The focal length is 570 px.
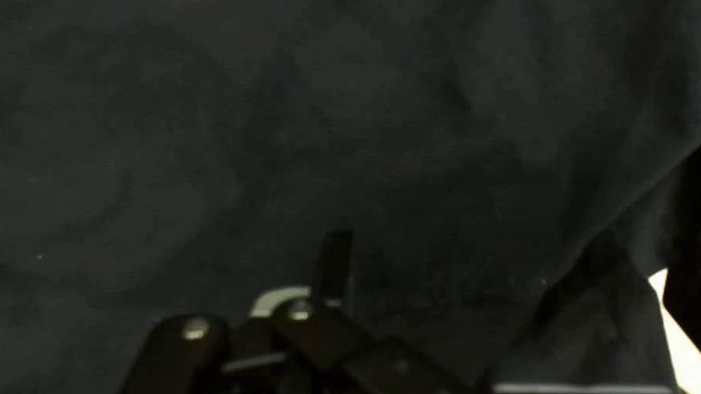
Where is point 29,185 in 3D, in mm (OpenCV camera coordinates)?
(-112, -4, 213)

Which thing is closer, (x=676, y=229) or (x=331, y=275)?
(x=331, y=275)

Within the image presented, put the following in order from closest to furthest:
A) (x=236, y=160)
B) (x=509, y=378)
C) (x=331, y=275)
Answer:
(x=331, y=275) < (x=509, y=378) < (x=236, y=160)

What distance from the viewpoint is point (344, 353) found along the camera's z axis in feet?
0.319

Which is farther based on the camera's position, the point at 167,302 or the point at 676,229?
the point at 167,302

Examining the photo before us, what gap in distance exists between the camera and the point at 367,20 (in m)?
0.172

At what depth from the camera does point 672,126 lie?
13.4 centimetres

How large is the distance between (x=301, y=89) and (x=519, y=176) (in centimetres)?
7.3

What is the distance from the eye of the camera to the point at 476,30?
0.153m

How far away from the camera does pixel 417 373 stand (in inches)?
3.47

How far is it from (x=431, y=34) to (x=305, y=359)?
0.332 feet

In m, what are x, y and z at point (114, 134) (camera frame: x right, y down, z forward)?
(-0.079, -0.021, 0.203)

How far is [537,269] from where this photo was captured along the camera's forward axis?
152 millimetres

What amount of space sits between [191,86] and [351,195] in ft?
0.217

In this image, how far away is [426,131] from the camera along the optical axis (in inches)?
6.45

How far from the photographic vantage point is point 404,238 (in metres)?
0.168

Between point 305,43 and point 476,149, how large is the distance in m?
0.064

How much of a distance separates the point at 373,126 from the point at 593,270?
80 mm

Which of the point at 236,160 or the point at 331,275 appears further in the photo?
the point at 236,160

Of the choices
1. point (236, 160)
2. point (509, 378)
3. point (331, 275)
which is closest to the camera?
point (331, 275)

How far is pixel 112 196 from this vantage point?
0.207m

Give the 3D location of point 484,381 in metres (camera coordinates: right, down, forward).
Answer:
(0.039, 0.054, 0.164)

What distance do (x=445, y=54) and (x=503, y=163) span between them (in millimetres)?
35
